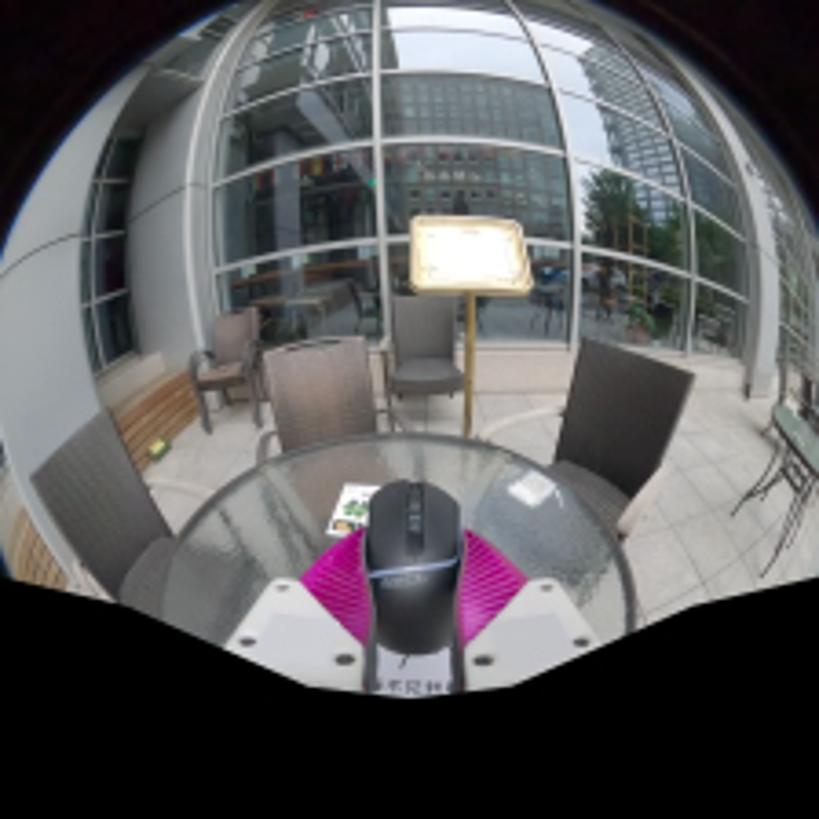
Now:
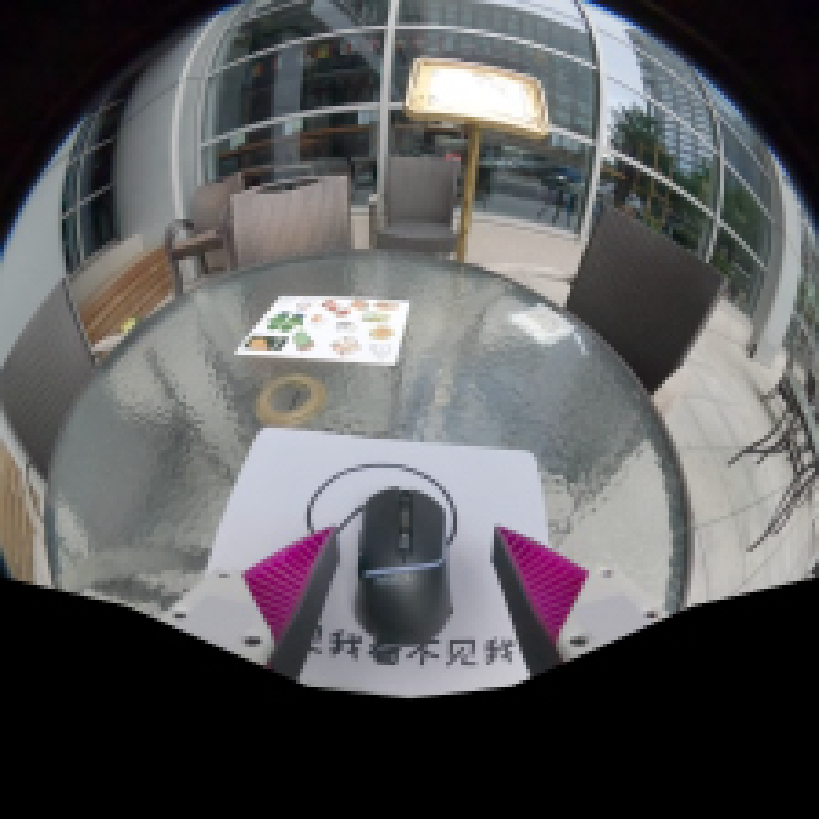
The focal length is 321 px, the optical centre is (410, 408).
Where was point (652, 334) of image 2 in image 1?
[634, 446]
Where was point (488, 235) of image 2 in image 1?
[489, 364]
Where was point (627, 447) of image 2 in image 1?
[588, 567]
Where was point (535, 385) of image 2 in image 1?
[527, 540]
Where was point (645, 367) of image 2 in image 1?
[626, 477]
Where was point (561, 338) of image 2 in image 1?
[546, 498]
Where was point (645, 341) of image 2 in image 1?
[628, 453]
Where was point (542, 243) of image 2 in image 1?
[538, 359]
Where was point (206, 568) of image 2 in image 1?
[345, 665]
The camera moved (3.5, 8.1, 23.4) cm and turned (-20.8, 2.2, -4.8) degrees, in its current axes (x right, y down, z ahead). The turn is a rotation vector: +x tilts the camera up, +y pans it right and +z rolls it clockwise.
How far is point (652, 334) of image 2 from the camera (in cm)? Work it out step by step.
In image 1: (634, 446)
Lens distortion: too large to triangulate
Estimated depth ≈ 76.7 cm
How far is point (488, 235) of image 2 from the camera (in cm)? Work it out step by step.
In image 1: (489, 364)
Lens distortion: too large to triangulate
Estimated depth ≈ 238.4 cm
